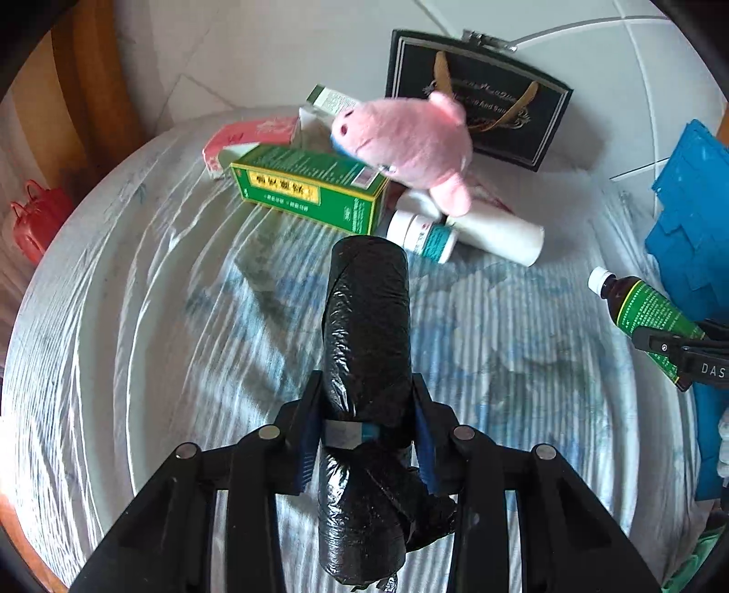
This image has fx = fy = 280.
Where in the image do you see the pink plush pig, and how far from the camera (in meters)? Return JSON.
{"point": [405, 141], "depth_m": 0.188}
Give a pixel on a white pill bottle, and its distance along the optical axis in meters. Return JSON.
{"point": [423, 235], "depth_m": 0.258}
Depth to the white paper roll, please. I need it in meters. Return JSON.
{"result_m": 0.256}
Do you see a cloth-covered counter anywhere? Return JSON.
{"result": true}
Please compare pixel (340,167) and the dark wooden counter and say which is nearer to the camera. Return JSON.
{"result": null}
